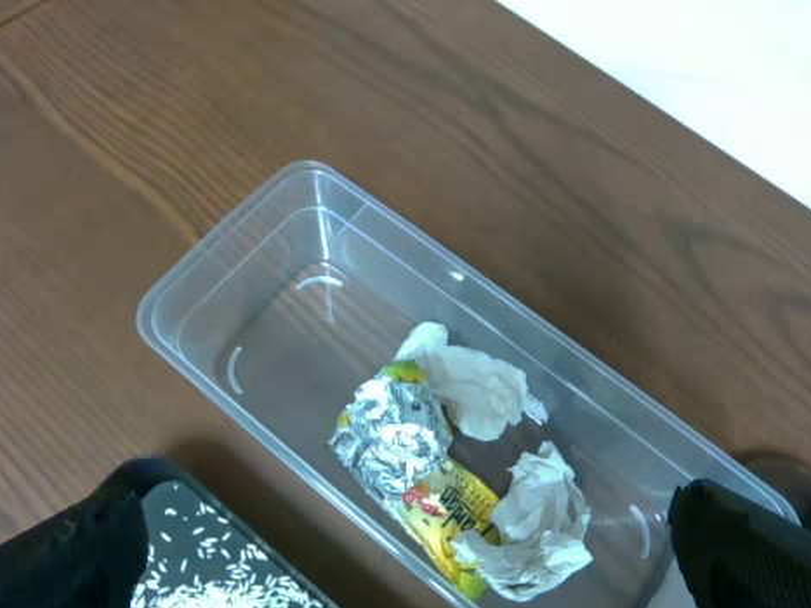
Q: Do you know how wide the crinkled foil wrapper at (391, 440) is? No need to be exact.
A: 7 cm
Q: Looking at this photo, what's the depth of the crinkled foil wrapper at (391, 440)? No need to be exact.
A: 31 cm
